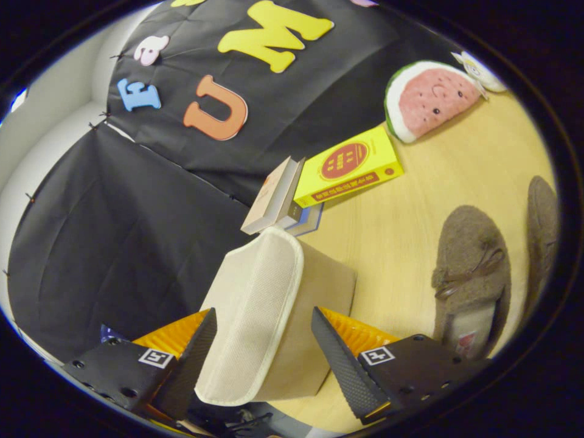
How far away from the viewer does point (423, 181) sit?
0.289m

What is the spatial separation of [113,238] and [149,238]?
9.12 inches

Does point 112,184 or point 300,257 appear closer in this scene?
point 300,257

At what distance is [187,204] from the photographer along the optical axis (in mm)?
983

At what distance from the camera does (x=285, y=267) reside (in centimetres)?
20.3

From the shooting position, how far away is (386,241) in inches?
11.72

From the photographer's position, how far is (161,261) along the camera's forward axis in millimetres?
847

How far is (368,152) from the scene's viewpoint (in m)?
0.402

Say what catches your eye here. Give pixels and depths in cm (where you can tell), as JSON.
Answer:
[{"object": "books", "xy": [337, 170], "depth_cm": 44.5}, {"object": "cream storage box", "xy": [271, 316], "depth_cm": 17.0}, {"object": "slippers", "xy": [471, 274]}, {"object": "wooden table", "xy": [409, 243], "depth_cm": 25.6}, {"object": "watermelon plush", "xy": [431, 97]}]

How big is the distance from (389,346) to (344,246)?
312 millimetres

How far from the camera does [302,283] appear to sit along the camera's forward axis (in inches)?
8.13

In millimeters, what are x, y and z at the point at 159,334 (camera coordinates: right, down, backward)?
(-77, 80, -76)

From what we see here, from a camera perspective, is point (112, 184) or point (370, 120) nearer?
point (370, 120)

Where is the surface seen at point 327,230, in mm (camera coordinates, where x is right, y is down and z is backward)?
(83, 31, -452)

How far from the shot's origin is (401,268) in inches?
9.60

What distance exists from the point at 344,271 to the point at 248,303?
15.2cm

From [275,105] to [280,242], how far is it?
2.273 ft

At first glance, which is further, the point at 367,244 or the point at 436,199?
the point at 367,244
